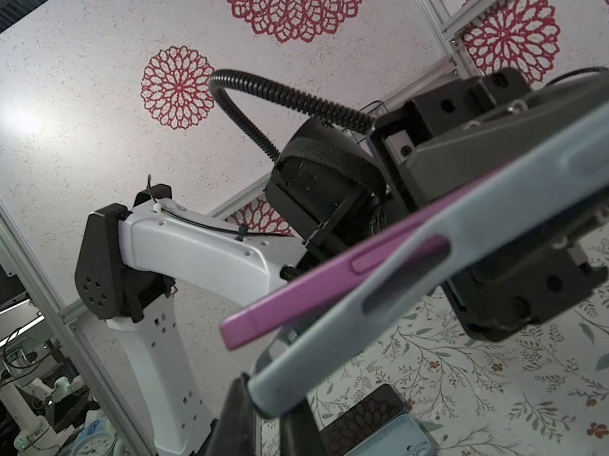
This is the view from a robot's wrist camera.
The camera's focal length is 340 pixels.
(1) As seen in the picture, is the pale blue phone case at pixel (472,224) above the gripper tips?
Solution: yes
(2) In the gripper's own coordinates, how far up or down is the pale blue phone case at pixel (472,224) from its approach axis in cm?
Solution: 5.2 up
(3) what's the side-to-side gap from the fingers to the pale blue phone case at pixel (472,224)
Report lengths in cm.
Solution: 4.3 to the right
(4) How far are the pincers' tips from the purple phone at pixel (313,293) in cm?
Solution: 3.6
